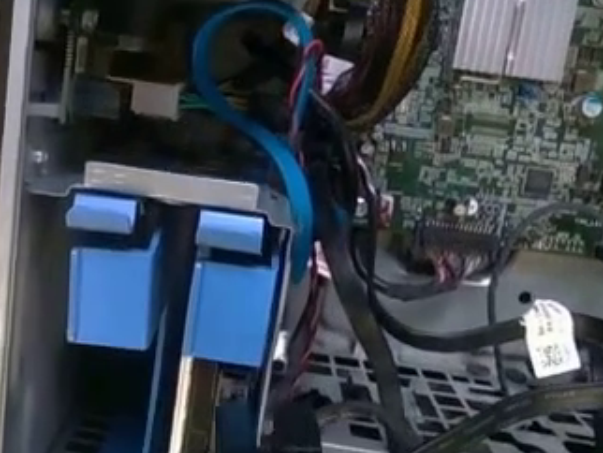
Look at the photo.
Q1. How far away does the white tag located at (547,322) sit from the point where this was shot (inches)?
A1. I'd say 8.4in.

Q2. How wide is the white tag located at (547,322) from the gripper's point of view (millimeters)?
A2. Close to 13mm.

